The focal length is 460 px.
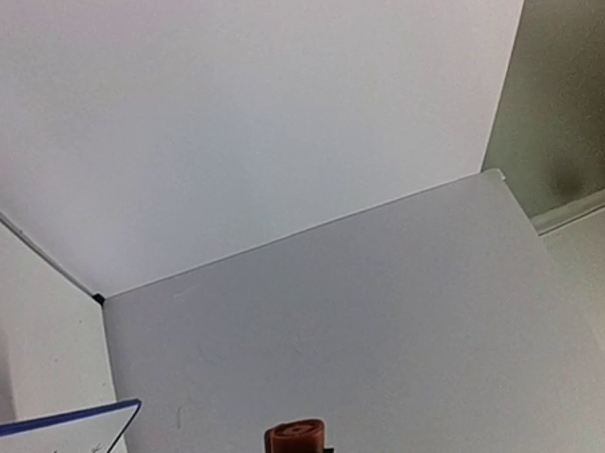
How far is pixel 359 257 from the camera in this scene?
3.142ft

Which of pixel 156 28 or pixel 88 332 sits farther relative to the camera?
pixel 88 332

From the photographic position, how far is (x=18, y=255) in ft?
2.045

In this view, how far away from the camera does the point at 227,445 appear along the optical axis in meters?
0.776

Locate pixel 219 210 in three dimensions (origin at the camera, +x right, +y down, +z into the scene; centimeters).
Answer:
(-15.5, -3.0, 84.2)

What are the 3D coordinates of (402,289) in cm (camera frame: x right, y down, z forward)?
(20.6, 12.8, 91.2)

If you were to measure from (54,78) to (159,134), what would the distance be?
0.185 meters

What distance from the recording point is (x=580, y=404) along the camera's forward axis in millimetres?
731

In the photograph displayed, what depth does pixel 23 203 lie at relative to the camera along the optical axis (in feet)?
2.095

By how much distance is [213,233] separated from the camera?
2.936 feet

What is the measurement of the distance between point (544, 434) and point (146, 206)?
848 mm

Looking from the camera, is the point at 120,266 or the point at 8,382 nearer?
the point at 8,382

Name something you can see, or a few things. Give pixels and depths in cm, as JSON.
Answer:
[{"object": "red cap", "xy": [294, 438], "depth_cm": 8.7}]

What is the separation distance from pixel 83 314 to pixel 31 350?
0.233 meters

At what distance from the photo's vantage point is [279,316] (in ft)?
2.969

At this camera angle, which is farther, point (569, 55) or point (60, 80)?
point (569, 55)

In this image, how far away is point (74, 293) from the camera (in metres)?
0.791

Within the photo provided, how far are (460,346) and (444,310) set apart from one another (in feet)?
0.268
